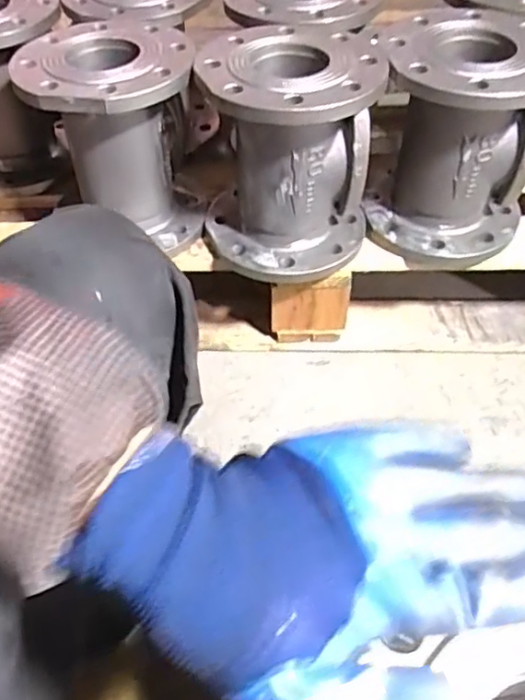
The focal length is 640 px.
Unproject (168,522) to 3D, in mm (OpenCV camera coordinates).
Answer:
(-35, 63, 238)

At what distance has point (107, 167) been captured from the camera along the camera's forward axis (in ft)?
2.302

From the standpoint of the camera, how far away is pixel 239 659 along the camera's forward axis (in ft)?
0.759

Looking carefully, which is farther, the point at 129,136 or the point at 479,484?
the point at 129,136

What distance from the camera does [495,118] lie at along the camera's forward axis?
0.651 m

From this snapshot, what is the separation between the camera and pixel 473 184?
71.7 centimetres

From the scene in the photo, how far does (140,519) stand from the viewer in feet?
0.769

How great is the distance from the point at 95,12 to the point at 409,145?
40.6 centimetres

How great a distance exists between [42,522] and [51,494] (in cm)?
1.0

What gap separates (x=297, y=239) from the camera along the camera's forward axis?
73.9cm

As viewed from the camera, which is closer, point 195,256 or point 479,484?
point 479,484

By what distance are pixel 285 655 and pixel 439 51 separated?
0.611 m

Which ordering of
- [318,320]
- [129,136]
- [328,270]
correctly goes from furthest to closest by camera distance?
[318,320]
[328,270]
[129,136]

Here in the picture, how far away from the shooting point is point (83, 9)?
2.413ft

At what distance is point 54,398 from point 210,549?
0.080 m

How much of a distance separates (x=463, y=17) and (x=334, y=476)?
24.15 inches

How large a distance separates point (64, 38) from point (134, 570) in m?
0.640

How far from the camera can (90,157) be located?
0.688 m

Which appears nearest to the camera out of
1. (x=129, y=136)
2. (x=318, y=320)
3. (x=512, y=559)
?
(x=512, y=559)

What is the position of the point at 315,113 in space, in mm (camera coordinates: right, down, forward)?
(48, -214, 570)

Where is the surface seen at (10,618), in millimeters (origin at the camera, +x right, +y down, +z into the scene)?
(-130, 138, 334)

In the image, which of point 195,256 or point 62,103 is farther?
point 195,256

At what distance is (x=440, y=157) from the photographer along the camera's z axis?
0.701 metres
